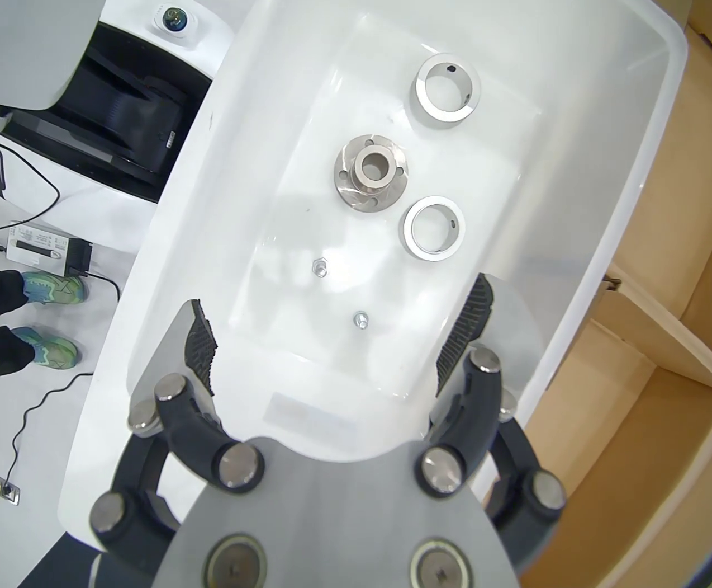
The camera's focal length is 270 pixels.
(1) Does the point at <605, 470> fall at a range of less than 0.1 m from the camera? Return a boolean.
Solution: False
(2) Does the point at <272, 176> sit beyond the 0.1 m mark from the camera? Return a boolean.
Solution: True
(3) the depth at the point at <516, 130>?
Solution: Around 0.212 m
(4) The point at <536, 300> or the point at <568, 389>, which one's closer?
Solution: The point at <536, 300>
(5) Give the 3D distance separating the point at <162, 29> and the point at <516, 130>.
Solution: Around 0.675 m
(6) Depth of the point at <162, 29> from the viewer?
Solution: Around 0.452 m
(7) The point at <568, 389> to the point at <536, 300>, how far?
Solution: Around 0.156 m
